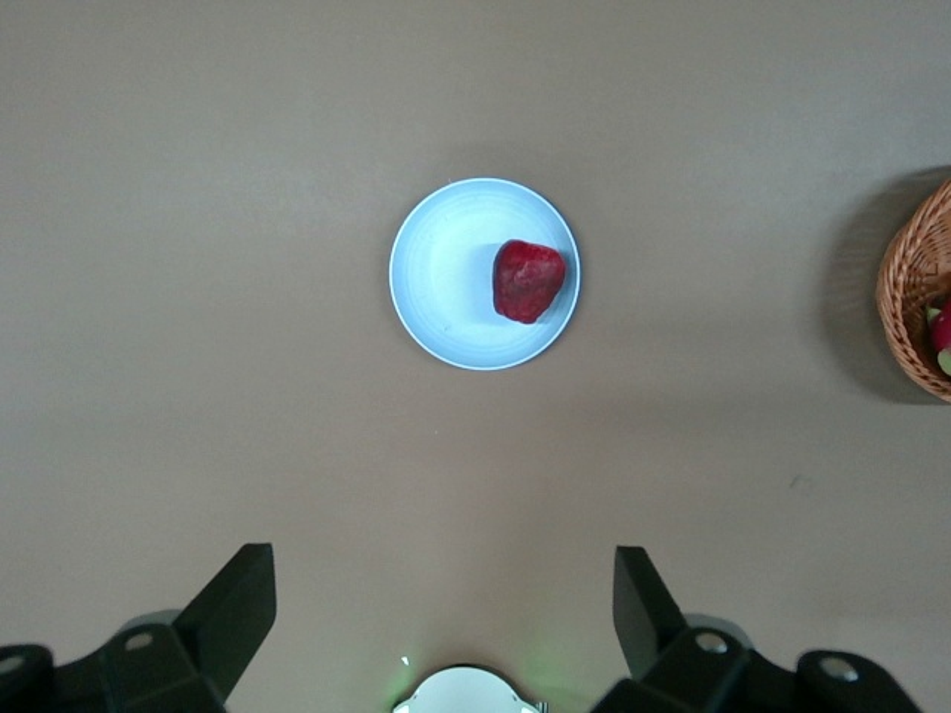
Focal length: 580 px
Prompt: If a short strip of tape had to go all the way around its width, which is it more likely to reach around, the apple at (529, 280) or the blue plate at (448, 277)?
Response: the apple

Prompt: If the apple at (529, 280) were laid flat and centered on top of the blue plate at (448, 277), would it overhang the edges?
Response: no

